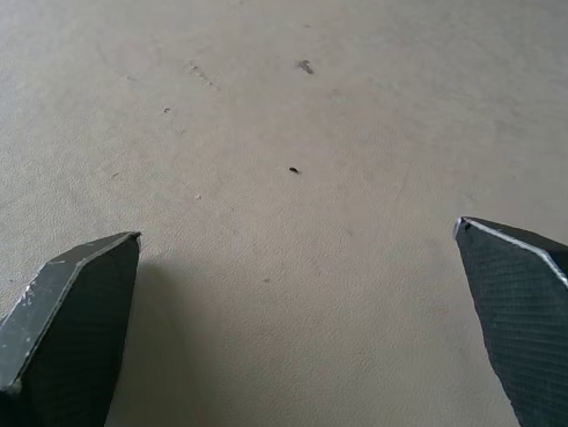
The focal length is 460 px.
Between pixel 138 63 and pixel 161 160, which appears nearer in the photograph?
pixel 161 160

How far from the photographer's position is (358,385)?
91mm

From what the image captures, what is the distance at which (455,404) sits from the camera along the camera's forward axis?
91 mm

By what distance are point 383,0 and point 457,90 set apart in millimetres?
72

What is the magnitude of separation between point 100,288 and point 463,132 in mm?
119

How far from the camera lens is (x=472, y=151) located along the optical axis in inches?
5.59

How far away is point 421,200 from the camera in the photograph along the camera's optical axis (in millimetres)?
126

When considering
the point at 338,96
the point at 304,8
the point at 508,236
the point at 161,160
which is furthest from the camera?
the point at 304,8

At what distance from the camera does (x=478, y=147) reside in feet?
0.471

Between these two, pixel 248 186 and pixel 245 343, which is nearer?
pixel 245 343

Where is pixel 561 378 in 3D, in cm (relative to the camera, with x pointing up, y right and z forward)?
(-2.5, 4.1, 6.9)

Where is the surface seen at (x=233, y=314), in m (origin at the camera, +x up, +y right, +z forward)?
(-0.022, -0.011, 0.099)

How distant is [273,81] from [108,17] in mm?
77

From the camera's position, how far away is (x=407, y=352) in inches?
3.81

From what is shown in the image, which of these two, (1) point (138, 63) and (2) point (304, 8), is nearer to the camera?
(1) point (138, 63)

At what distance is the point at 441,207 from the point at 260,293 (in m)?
0.056

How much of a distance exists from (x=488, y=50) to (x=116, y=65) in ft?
0.471

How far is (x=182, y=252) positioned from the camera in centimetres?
10.8

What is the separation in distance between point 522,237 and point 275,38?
0.128m

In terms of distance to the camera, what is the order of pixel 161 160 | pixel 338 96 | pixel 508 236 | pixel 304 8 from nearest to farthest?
pixel 508 236 → pixel 161 160 → pixel 338 96 → pixel 304 8

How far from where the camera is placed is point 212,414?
3.34 inches

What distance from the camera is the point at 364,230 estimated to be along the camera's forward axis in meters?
0.117

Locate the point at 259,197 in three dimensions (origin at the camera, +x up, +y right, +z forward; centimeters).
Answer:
(0.4, -0.7, 12.2)
